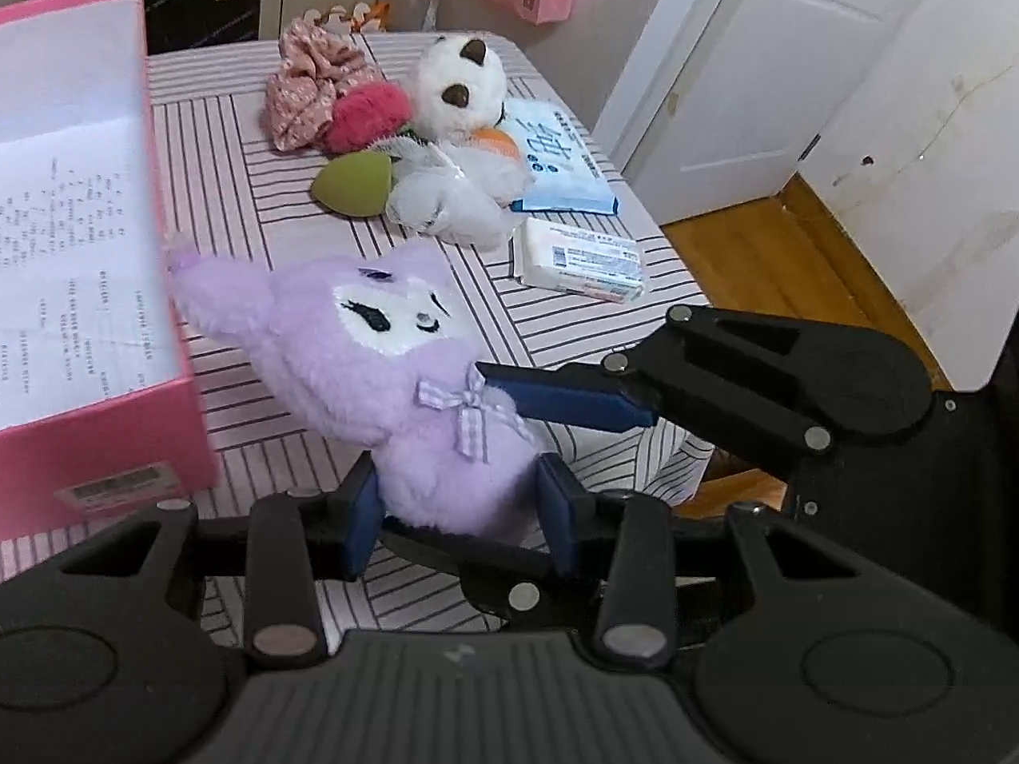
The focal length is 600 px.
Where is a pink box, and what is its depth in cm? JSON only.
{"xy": [3, 378], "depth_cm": 24.6}
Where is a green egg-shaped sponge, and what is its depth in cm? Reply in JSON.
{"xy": [354, 187], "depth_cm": 34.3}
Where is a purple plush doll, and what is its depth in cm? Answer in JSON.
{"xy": [368, 349], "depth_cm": 14.8}
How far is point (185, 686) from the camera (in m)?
0.049
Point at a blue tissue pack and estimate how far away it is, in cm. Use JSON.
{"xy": [567, 176], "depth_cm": 41.1}
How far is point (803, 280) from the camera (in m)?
1.521
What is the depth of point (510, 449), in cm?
15.2
